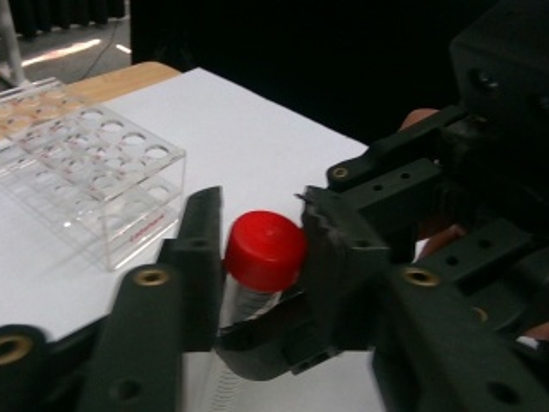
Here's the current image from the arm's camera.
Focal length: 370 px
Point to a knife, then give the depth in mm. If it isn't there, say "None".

None

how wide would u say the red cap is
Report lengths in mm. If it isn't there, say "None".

Just about 19 mm.

